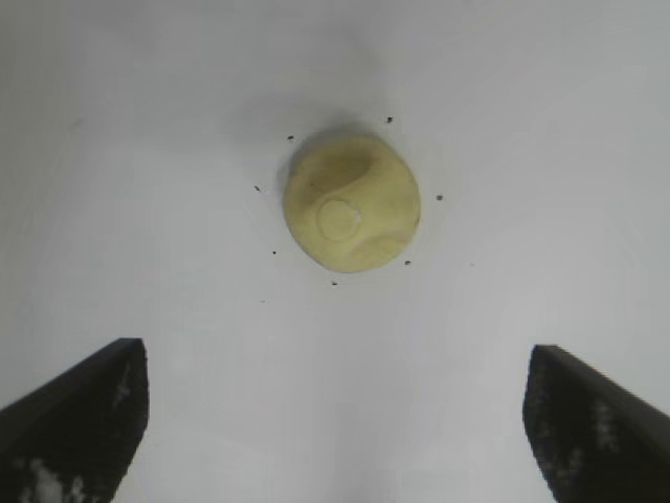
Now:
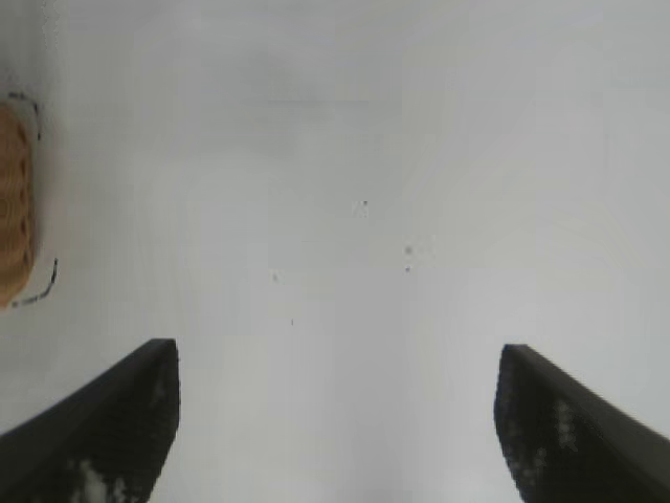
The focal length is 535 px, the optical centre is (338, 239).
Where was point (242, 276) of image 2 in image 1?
[203, 221]
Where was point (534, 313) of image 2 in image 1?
[584, 313]
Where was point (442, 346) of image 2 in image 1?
[458, 341]
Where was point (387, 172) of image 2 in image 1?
[419, 101]
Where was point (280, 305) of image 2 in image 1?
[251, 266]
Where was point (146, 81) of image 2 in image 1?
out of view
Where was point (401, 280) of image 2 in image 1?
[417, 251]
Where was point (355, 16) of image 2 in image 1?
out of view
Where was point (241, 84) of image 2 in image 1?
out of view
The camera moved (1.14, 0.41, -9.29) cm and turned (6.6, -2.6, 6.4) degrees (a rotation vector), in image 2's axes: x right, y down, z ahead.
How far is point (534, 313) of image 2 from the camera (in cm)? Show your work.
In image 1: (584, 313)
Lens distortion: small
Corrected for the turn = (584, 313) rotated by (-6.6, 2.6, -6.4) degrees = (630, 349)
Shift in x = 630 - 534 = 96 px
Pixels from centre = 630 - 338 = 292 px
Depth = (focal length · move right - pixels from centre · move ahead) / shift = (535 · 1.14 - 292 · (-9.29)) / 96 = (609.9 - (-2712.68)) / 96 = 3322.58 / 96 = 34.6 cm
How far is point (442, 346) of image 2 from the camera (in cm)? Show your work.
In image 1: (458, 341)
Lens distortion: small
Corrected for the turn = (458, 341) rotated by (-6.6, 2.6, -6.4) degrees = (502, 392)
Shift in x = 502 - 442 = 60 px
Pixels from centre = 502 - 338 = 164 px
Depth = (focal length · move right - pixels from centre · move ahead) / shift = (535 · 1.14 - 164 · (-9.29)) / 60 = (609.9 - (-1523.56)) / 60 = 2133.46 / 60 = 35.6 cm
